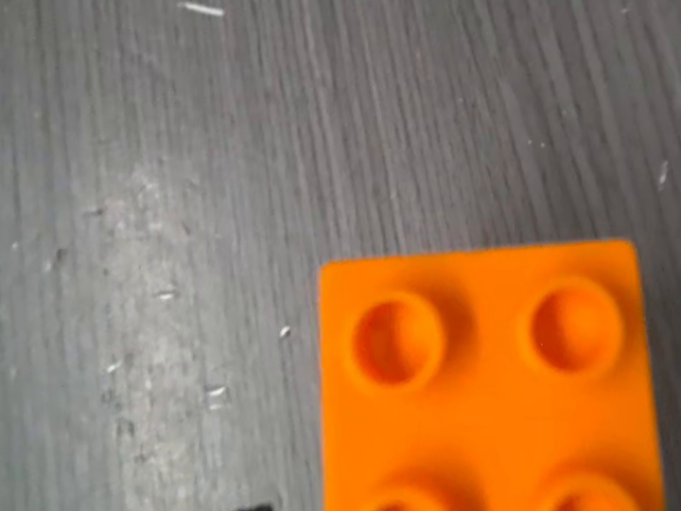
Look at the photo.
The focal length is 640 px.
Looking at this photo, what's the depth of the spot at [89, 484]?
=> around 14.0 centimeters
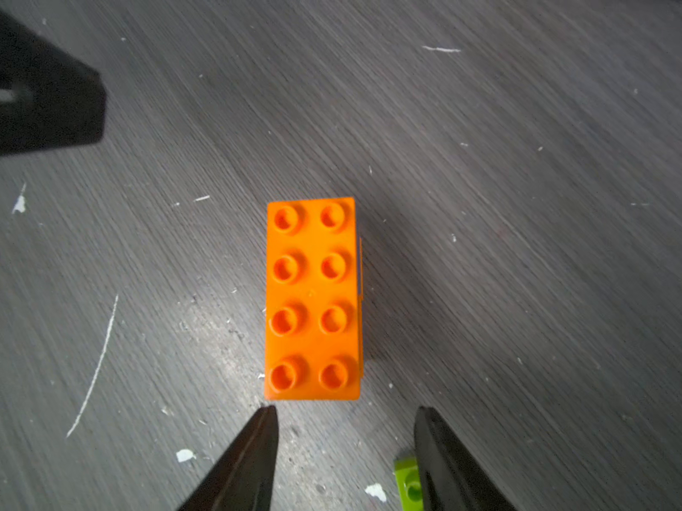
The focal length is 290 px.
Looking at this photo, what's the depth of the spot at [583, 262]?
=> around 14.2 centimeters
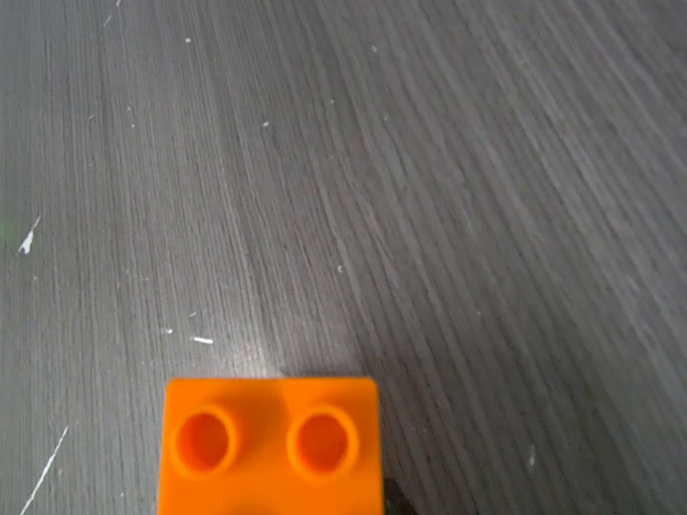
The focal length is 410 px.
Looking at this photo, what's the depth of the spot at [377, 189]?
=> around 13.3 centimeters
